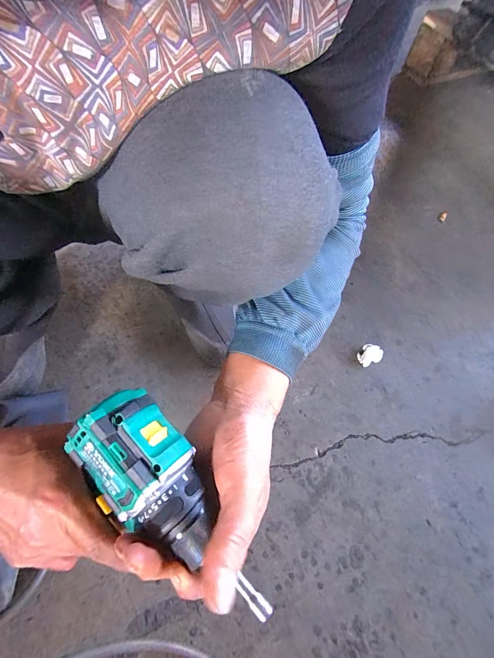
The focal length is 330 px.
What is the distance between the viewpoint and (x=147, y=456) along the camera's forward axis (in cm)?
22.0

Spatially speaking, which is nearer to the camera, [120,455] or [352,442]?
[120,455]

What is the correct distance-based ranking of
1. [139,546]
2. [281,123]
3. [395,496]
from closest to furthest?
[281,123]
[139,546]
[395,496]

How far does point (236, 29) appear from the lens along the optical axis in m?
0.17

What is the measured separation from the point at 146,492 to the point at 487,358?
66.3cm

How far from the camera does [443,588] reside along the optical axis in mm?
445

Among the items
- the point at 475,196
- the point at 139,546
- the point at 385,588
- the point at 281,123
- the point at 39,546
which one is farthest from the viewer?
the point at 475,196

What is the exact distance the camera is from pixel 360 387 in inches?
22.78

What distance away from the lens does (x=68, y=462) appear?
0.25 m

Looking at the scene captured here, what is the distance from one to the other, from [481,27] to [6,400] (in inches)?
54.45

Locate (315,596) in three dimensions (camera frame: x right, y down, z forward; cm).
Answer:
(8.8, 34.5, 42.7)

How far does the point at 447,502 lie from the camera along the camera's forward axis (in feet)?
1.63

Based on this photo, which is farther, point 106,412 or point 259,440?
point 259,440

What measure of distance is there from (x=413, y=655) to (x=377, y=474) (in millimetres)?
205

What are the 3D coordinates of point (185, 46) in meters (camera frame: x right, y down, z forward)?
(-0.032, -0.148, 0.173)

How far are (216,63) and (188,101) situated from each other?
2.6cm

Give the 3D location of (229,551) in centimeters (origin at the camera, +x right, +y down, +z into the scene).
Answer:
(-1.0, 13.3, 19.8)

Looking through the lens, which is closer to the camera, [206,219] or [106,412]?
[206,219]

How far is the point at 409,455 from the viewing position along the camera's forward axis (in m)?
0.53

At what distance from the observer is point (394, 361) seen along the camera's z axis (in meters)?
0.61

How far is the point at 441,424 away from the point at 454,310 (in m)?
0.25

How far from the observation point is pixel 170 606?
0.41m

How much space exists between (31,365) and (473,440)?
28.00 inches
